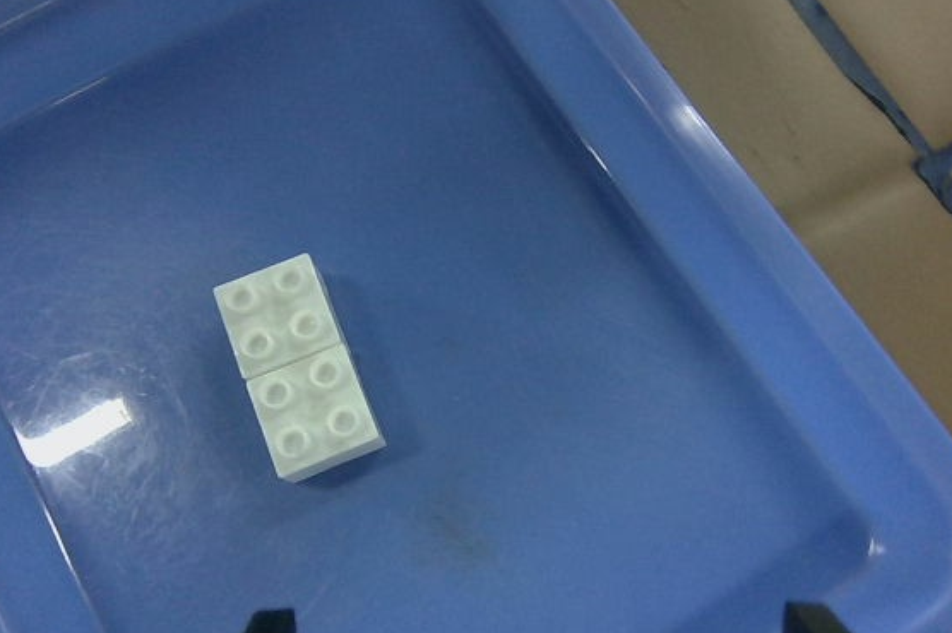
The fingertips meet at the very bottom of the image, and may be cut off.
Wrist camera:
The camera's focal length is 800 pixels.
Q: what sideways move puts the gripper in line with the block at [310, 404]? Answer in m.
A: Estimate: 0.062m left.
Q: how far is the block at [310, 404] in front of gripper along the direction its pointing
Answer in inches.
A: Looks like 3.3in.
